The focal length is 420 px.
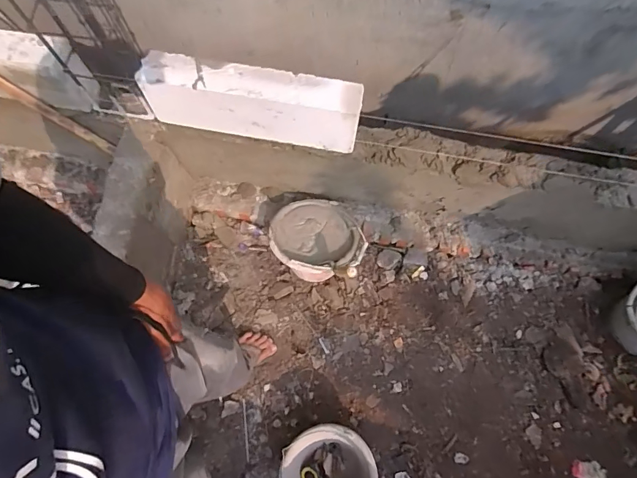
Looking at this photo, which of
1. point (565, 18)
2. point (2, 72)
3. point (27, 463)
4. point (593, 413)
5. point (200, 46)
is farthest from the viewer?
point (200, 46)

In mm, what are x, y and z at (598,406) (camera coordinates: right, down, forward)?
(808, 484, 1210)

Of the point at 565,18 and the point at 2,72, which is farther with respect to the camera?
the point at 565,18

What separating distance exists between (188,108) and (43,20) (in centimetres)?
37.7

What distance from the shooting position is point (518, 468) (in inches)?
45.54

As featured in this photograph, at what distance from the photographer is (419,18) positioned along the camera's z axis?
57.52 inches

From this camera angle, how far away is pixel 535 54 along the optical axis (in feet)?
4.906

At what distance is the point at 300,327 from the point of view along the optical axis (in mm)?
1357

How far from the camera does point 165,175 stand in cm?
124.4

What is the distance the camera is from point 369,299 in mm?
1376

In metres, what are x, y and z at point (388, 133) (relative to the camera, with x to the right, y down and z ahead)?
(0.194, -0.294, 1.172)

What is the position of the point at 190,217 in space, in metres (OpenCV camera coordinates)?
(-0.440, -0.073, 1.443)

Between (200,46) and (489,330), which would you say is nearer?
(489,330)

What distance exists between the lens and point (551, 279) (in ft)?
4.415

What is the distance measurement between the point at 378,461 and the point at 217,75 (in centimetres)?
111.5

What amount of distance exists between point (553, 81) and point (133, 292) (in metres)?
1.678

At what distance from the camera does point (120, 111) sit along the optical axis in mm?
1176

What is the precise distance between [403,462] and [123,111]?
126.2cm

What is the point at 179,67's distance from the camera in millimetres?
1035

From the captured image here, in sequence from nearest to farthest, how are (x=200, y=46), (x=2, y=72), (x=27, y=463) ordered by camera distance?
(x=27, y=463), (x=2, y=72), (x=200, y=46)

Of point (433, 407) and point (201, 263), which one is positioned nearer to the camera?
point (433, 407)

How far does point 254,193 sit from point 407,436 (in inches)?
35.60

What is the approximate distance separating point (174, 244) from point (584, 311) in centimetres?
132.1
